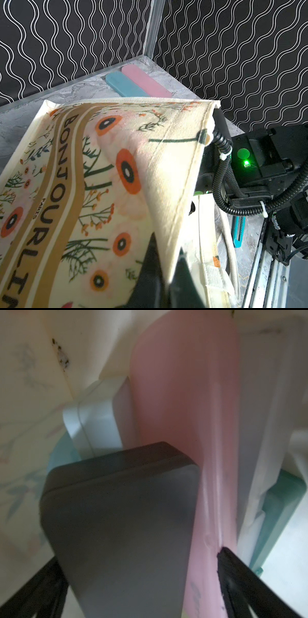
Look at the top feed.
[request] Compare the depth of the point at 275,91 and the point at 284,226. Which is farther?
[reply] the point at 275,91
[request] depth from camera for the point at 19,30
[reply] approx. 0.417 meters
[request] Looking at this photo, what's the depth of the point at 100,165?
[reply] approx. 0.147 meters
